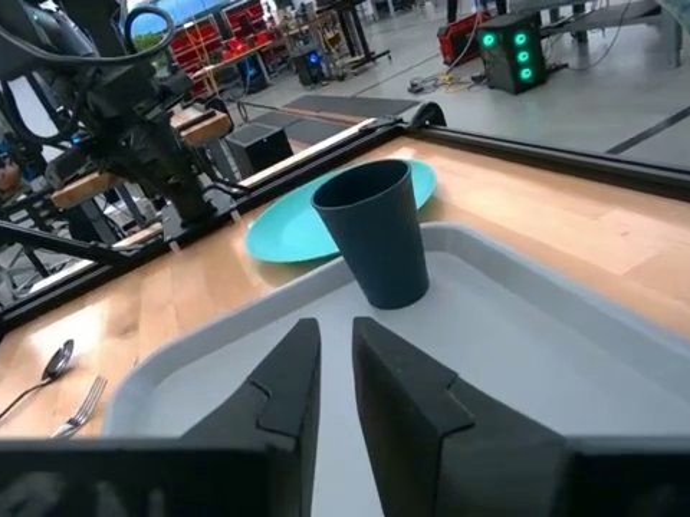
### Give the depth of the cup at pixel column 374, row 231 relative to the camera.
351 mm.

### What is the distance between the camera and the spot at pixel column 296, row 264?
528 mm.

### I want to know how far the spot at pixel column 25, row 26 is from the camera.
361 mm.

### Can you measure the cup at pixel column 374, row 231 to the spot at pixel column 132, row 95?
296 mm.

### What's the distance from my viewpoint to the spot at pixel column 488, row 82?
3688 mm.

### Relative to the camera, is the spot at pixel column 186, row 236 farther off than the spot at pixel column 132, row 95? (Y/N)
Y.

